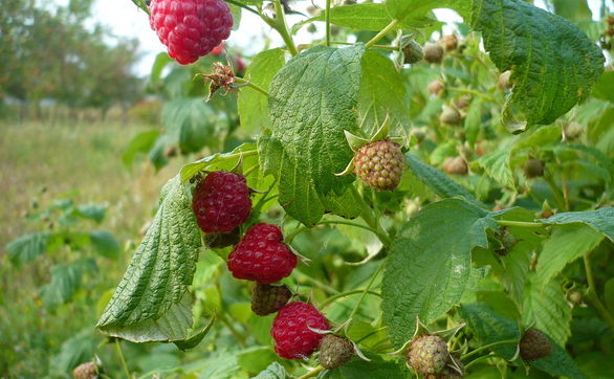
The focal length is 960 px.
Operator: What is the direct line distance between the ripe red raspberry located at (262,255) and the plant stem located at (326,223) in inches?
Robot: 1.5 inches
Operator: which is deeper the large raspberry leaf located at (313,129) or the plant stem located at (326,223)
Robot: the plant stem
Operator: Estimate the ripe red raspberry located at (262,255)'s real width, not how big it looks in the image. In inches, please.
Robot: 0.7 inches
